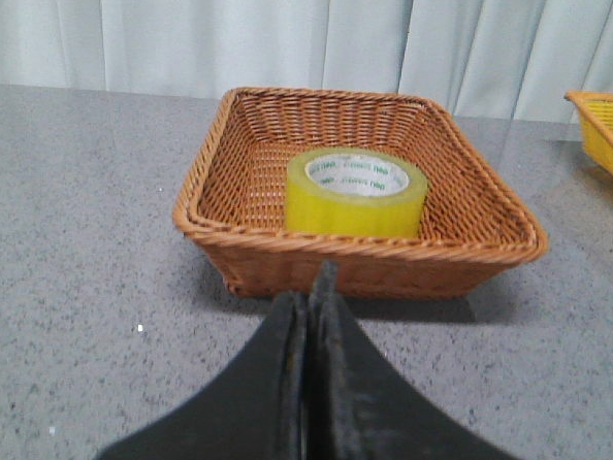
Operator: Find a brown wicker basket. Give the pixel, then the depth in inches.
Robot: 239,232, 11.7 inches
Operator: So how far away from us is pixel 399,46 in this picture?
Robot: 28.8 inches
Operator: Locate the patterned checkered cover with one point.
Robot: patterned checkered cover not found
